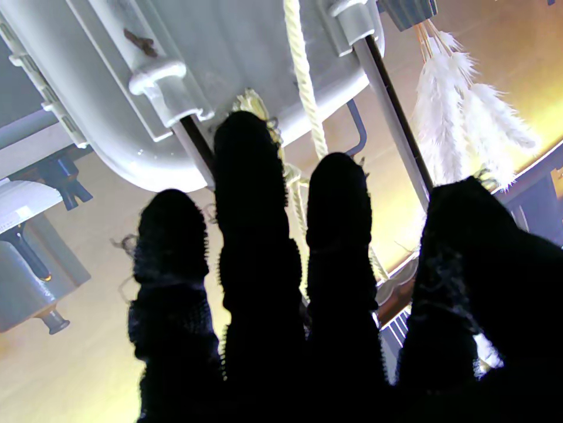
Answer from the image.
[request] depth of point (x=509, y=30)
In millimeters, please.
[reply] 449 millimeters
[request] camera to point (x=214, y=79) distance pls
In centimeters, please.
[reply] 16.8 centimeters
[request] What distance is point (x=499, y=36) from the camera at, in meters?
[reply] 0.448 meters
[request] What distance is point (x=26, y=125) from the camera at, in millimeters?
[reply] 364 millimeters
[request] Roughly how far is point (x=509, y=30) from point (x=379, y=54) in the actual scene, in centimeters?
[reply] 43.9 centimeters
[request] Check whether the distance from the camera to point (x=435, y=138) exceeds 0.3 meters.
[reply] yes
